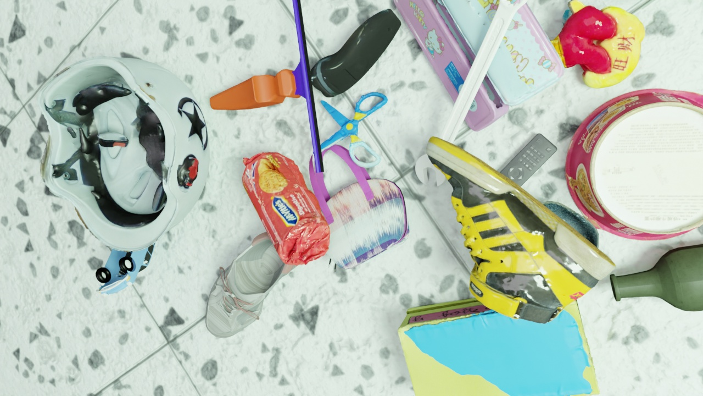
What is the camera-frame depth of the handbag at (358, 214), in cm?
69.3
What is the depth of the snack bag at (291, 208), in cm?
68.5
